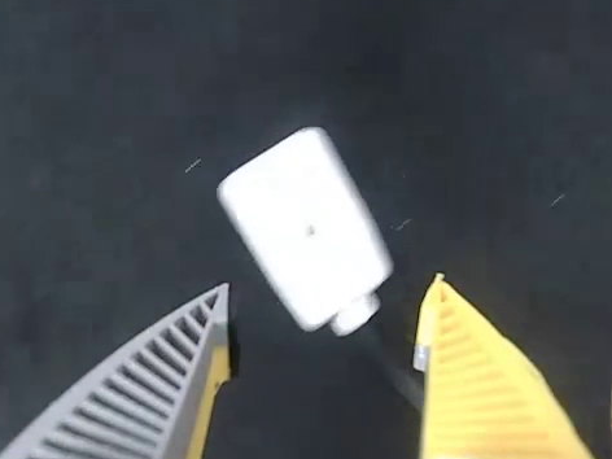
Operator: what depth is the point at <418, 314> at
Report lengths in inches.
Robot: 7
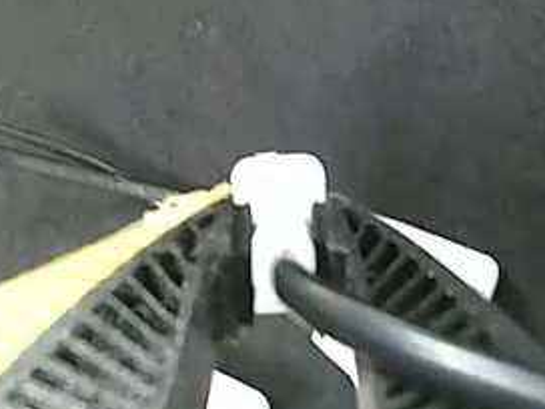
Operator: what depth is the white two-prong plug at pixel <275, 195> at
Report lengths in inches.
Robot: 5
